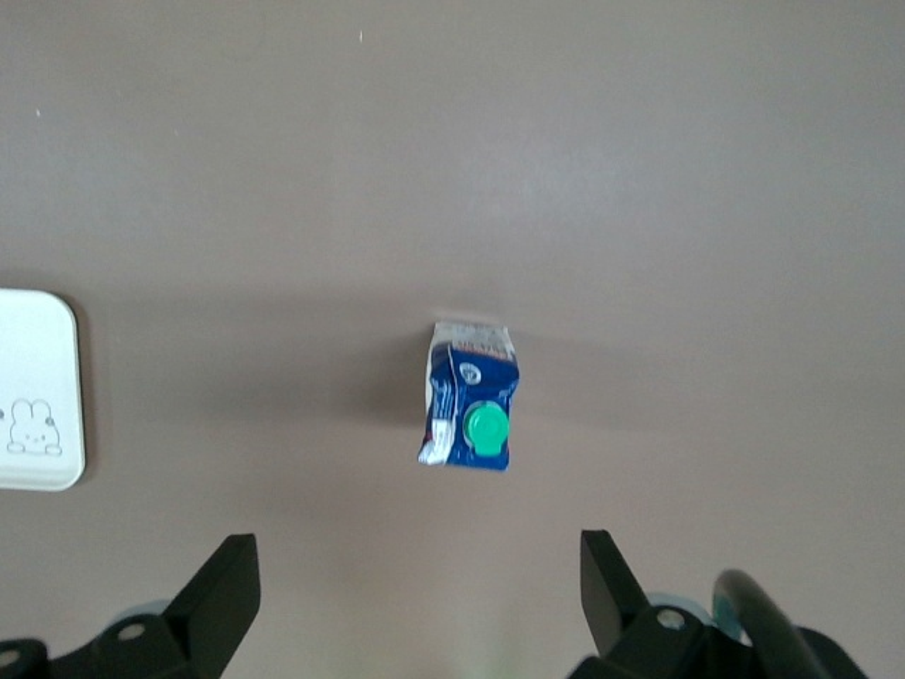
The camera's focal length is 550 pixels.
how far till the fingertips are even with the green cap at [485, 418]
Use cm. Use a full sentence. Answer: Along where the gripper points, the separation between its tips and the green cap at [485, 418] is 23 centimeters.
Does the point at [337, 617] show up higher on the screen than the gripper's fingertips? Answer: No.
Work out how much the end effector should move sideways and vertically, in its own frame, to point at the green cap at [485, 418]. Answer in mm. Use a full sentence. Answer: Aligning the claw with the green cap at [485, 418] in the tool frame takes 34 millimeters right and 21 millimeters down.
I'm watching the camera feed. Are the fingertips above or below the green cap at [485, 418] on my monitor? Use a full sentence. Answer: In the image, the fingertips are below the green cap at [485, 418].
